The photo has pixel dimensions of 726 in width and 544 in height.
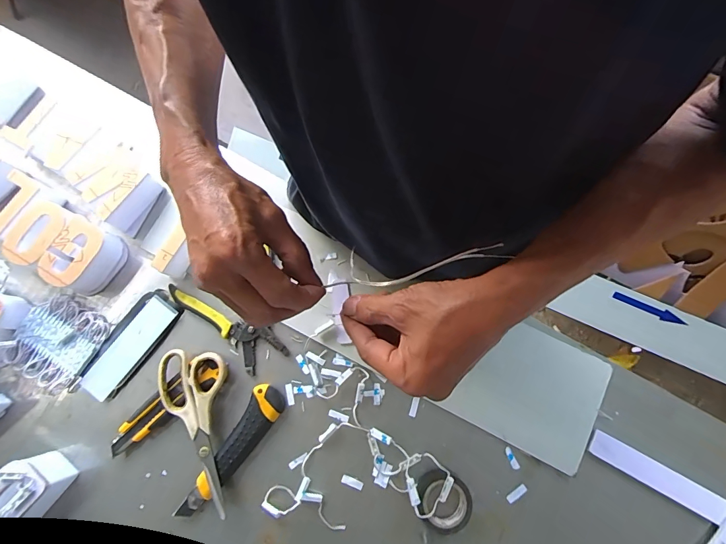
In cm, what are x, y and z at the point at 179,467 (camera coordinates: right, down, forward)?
(-21.5, 22.9, 45.0)

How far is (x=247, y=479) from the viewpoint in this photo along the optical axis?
44.9 cm

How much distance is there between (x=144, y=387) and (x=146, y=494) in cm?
12.1

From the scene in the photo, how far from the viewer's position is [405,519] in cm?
43.7

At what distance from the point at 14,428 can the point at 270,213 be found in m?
0.464

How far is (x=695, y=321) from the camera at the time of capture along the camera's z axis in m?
1.292

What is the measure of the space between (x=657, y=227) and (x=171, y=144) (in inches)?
13.81

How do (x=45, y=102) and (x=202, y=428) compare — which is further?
(x=45, y=102)

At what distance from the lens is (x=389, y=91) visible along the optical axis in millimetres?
228

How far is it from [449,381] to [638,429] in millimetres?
344

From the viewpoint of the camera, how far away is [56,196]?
517 mm

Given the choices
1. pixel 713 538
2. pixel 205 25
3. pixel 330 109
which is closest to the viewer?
pixel 330 109

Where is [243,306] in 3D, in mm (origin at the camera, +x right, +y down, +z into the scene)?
(-83, 24, 267)

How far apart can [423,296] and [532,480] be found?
1.077ft

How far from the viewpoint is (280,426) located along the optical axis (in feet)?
1.515

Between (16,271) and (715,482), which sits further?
(16,271)

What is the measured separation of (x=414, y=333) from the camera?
257 millimetres

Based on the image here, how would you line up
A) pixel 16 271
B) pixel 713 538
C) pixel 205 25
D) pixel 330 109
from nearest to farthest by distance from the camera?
pixel 330 109, pixel 205 25, pixel 713 538, pixel 16 271

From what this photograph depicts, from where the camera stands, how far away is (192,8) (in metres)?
0.323

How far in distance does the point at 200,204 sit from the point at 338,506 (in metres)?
0.372

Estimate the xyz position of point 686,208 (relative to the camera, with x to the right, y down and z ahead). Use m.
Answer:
(0.221, -0.043, 0.262)

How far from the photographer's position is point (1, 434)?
466 mm

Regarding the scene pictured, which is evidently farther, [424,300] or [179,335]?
[179,335]
